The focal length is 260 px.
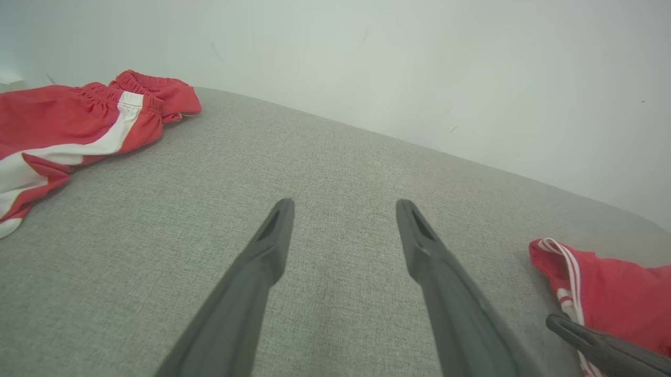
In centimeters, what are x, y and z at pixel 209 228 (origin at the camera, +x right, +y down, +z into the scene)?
(-9.6, 3.7, 19.6)

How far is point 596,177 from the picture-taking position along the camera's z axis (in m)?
0.647

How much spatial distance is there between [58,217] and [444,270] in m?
0.255

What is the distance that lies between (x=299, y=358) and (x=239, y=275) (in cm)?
10.8

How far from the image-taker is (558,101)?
0.557 meters

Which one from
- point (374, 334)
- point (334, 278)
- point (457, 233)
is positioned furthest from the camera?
point (457, 233)

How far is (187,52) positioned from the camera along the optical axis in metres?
0.571

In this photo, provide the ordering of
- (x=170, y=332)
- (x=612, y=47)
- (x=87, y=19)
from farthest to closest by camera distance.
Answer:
(x=87, y=19)
(x=612, y=47)
(x=170, y=332)

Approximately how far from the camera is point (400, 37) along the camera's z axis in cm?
51.8

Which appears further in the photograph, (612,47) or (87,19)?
(87,19)

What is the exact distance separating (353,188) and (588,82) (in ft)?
2.060

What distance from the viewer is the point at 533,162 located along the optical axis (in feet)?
2.098

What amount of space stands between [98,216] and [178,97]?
0.560 feet

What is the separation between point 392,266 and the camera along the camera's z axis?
0.667 ft

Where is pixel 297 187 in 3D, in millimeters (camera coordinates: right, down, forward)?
(-37, 7, 251)

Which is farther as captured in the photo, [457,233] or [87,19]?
[87,19]

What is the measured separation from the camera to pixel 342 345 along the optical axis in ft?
0.512

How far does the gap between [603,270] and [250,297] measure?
0.302 metres

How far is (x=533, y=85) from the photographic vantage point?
0.543 meters

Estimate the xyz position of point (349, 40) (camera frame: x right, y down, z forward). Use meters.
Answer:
(0.031, -0.289, 0.529)

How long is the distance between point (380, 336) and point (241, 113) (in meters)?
0.327

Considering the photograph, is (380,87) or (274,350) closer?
(274,350)

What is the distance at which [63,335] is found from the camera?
13.1 centimetres
